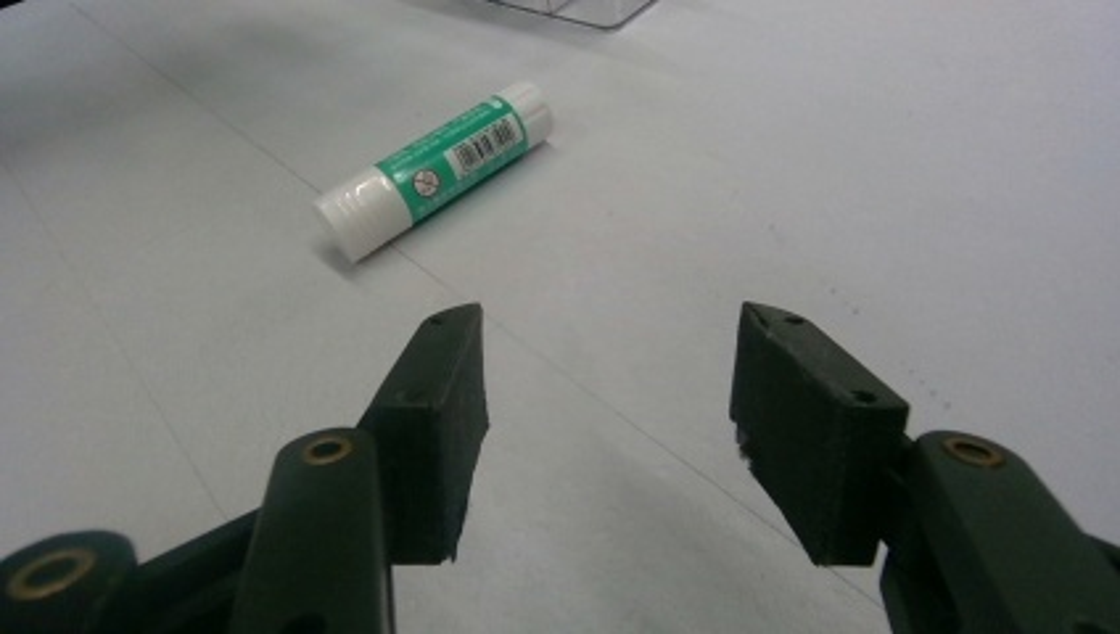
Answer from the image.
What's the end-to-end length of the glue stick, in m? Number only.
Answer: 0.093
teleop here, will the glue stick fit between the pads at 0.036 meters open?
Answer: Yes
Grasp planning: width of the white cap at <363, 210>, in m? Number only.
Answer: 0.025
